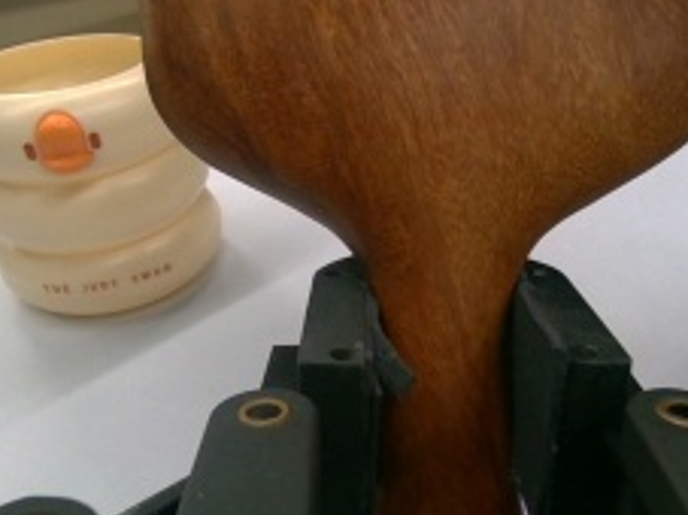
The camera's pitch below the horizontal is 32 degrees.
